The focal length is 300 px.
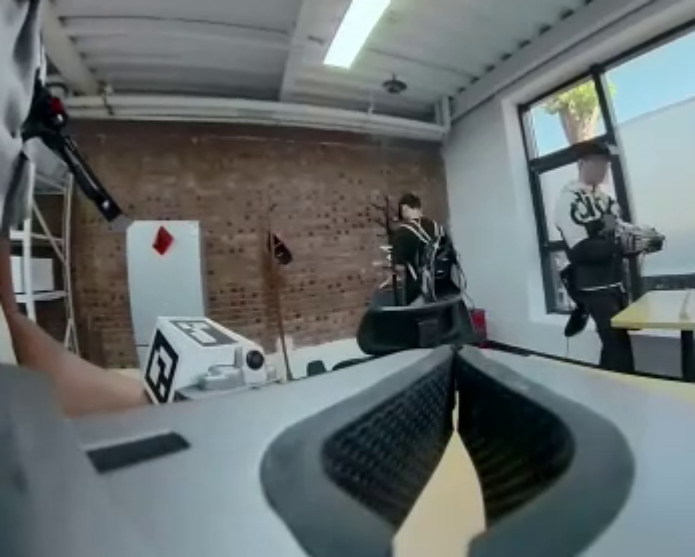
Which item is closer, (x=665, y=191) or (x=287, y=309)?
(x=665, y=191)

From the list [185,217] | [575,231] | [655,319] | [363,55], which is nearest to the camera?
[655,319]

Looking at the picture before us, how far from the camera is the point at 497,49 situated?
191.2 cm

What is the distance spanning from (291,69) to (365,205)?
1557mm

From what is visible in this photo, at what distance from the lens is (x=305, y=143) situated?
3030 mm

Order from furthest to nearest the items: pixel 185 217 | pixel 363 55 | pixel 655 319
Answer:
pixel 185 217
pixel 363 55
pixel 655 319

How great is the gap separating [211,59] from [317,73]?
0.954 m

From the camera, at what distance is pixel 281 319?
2.947 metres

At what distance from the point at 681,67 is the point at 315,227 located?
3528 millimetres

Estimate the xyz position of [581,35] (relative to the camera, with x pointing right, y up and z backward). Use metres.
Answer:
(1.615, 1.779, -1.286)

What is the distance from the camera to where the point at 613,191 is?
5.572 ft

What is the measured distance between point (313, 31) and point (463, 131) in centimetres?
196.8

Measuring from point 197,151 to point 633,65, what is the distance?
155.91 inches

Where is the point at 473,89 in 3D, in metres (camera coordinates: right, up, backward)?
(1.218, 1.972, -2.557)

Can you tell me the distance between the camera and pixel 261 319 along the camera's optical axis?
3039 millimetres

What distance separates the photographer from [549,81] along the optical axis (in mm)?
1865

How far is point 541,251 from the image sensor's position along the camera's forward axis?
2.536 m

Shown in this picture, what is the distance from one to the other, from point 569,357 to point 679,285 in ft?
3.771

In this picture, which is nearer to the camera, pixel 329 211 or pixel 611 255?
pixel 611 255

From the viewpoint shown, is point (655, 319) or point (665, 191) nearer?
point (655, 319)

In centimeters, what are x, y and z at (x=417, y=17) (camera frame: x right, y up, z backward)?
(37.2, 189.0, -167.1)

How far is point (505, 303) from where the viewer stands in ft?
9.408

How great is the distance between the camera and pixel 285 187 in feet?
9.919
